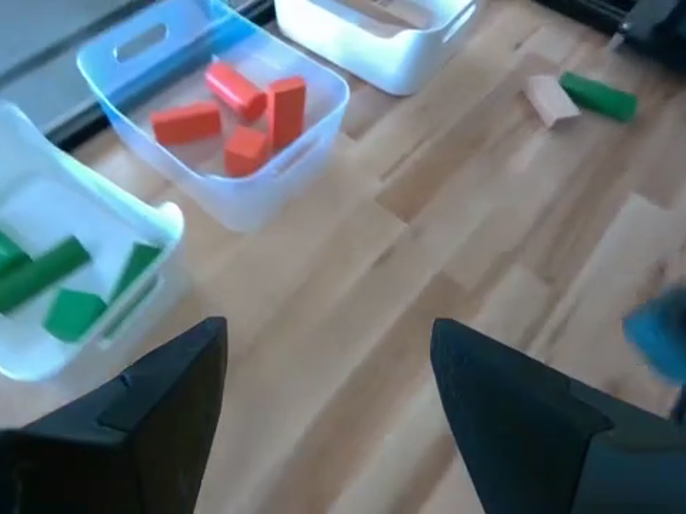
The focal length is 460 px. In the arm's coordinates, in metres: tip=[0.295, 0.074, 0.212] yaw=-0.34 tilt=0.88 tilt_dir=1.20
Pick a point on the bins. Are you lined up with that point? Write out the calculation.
Bins: pixel (22, 273)
Going straight down, the gripper lands at: (302, 465)
Gap right in the picture ≈ -0.207 m
Gap up in the picture ≈ 0.125 m
Picture right, in the arm's axes = (cos(yaw), sin(yaw)) = (cos(-0.34), sin(-0.34)) = (0.943, -0.333)
Picture up, in the arm's axes = (-sin(yaw), cos(yaw)) = (0.333, 0.943)
Move = gap right × picture right + gap up × picture up = -0.207 × (0.943, -0.333) + 0.125 × (0.333, 0.943) = (-0.154, 0.187) m
New position = tip + move = (0.295, 0.074) + (-0.154, 0.187) = (0.141, 0.261) m
Distance to move = √((-0.154)² + 0.187²) = 0.242 m
Lined up (within 0.02 m)? 0.242 ≥ 0.02, so no
